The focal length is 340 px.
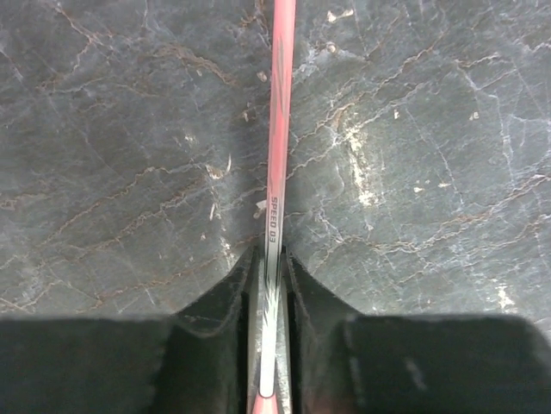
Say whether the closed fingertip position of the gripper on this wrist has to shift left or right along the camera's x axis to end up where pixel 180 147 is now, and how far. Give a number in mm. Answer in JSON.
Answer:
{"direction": "left", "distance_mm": 36}

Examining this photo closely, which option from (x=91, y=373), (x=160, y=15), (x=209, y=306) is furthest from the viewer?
(x=160, y=15)

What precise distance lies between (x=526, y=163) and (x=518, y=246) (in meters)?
0.039

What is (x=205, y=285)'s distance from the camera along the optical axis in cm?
15.9

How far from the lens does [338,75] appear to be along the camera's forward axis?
0.125 meters

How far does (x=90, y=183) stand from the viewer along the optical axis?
0.464 feet

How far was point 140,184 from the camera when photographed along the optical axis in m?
0.141

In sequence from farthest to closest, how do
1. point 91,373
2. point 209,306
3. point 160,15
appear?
point 160,15 > point 209,306 > point 91,373

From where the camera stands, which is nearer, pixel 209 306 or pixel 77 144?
pixel 209 306

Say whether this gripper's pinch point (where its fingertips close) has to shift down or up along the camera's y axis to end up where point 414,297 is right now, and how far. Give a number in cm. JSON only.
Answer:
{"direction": "down", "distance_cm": 2.2}

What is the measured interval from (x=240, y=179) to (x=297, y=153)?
2.6cm

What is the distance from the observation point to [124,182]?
0.141 m

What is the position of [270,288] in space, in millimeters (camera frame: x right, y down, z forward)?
(-1, 37, 153)

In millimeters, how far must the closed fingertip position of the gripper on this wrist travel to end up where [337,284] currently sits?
37

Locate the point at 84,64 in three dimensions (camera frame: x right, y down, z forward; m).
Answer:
(-0.070, -0.053, 0.124)

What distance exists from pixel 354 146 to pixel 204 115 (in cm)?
6.0

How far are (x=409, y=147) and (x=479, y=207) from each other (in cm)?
4.3

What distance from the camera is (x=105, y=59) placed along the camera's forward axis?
12.3cm

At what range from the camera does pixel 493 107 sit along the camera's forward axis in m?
0.128

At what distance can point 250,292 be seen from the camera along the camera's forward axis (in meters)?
0.100

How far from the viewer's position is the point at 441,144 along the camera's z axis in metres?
0.134

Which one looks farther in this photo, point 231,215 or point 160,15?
point 231,215

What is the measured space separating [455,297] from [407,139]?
0.083 metres

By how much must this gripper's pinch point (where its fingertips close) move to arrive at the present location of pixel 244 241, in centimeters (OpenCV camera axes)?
(-1.1, -0.6, 0.1)

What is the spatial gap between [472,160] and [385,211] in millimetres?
40

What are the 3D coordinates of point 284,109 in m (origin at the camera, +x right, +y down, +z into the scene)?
(0.004, -0.038, 0.129)

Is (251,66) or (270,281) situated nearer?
(251,66)
